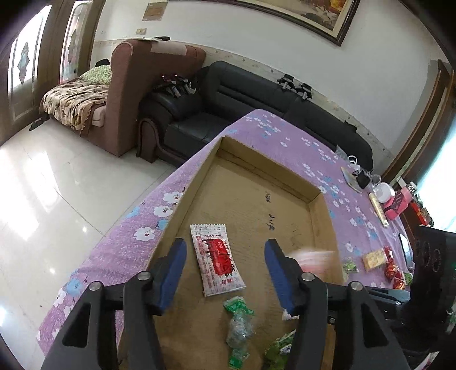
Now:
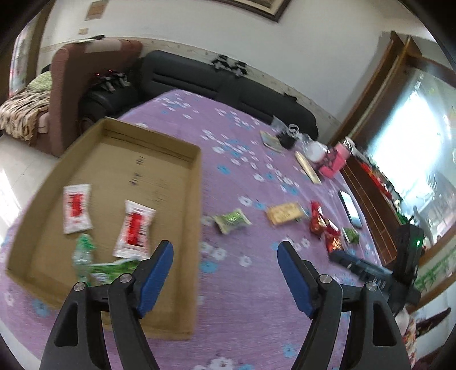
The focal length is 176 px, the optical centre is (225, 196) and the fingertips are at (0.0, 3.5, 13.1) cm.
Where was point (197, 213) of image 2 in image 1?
[339, 265]
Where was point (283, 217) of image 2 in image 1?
[374, 264]
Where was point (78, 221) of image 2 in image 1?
[229, 280]
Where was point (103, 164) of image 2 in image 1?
[231, 196]
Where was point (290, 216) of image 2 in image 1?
[378, 262]
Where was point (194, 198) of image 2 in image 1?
[330, 247]
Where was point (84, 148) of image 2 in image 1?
[203, 172]
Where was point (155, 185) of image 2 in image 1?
[289, 230]
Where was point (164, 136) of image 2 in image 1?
[290, 173]
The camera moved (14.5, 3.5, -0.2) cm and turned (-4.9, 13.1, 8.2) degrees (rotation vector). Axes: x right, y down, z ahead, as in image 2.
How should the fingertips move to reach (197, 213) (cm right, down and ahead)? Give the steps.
Match in image 1: (339, 265)
Lens distortion: too large to triangulate
Estimated depth ≈ 21.4 cm
Right of the camera = (x − centre x) × depth ÷ focal length = (197 − 225) × 21.4 ÷ 176 = -3.4 cm
Down from the camera = (y − centre y) × depth ÷ focal length = (213 − 196) × 21.4 ÷ 176 = 2.1 cm
From the fingertips = (right, down, depth) − fingertips = (-3.4, 2.1, 21.4) − (0.0, 3.5, 13.1) = (-3.4, -1.4, 8.3) cm
Between the fingers? no
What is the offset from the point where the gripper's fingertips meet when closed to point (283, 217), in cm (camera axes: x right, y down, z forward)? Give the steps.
Match in image 1: (374, 264)
Lens distortion: too large to triangulate
Estimated depth ≈ 31.2 cm
Right of the camera ≈ 10.8 cm
Down from the camera ≈ 4.1 cm
From the fingertips = (right, down, depth) − fingertips = (10.8, 4.1, 31.2) − (0.0, 3.5, 13.1) = (10.8, 0.6, 18.1) cm
Between the fingers? no
